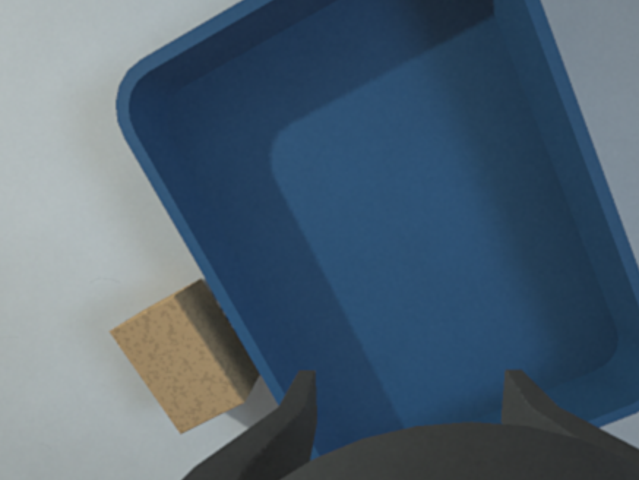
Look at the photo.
The segment joining the box at (x=189, y=356) and the tray at (x=399, y=188) has a length of 15 centimetres.
By my estimate, the box at (x=189, y=356) is 24 centimetres from the camera.
The direct distance between the point at (x=396, y=274) and the point at (x=399, y=324) works out to 3 centimetres.
